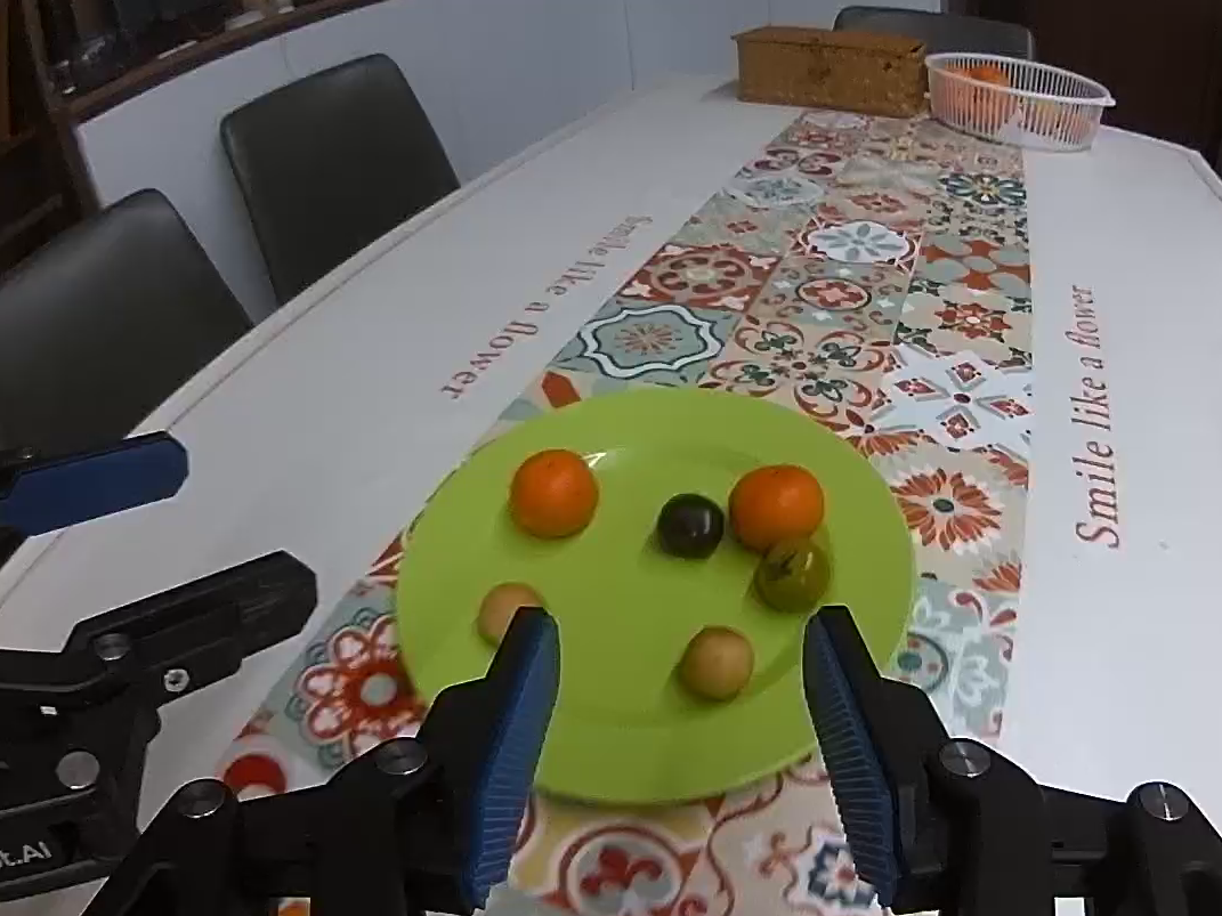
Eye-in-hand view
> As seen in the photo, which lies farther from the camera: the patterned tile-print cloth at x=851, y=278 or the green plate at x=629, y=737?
patterned tile-print cloth
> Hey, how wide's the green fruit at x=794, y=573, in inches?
1.2
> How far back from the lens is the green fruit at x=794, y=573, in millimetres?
265
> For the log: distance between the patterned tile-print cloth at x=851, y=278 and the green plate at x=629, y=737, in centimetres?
37.0
